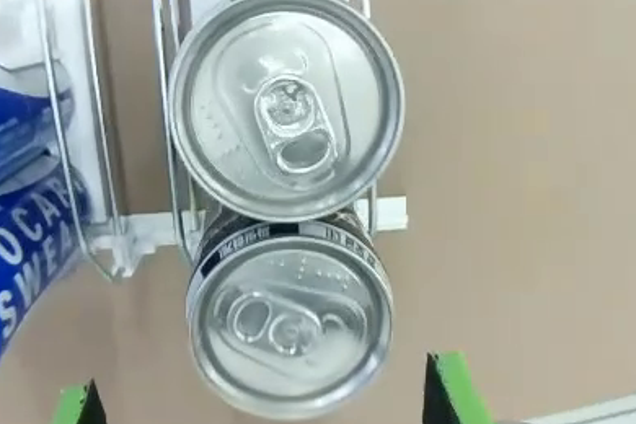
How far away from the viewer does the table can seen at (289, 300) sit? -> 14.7 centimeters
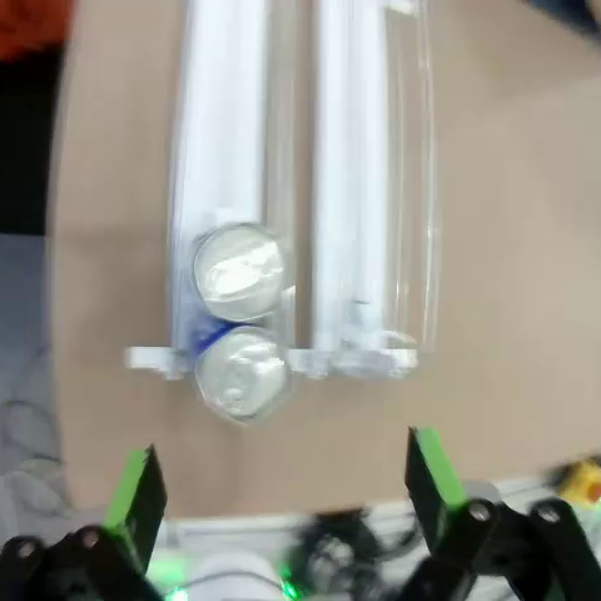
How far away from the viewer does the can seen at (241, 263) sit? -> 22.8 centimeters
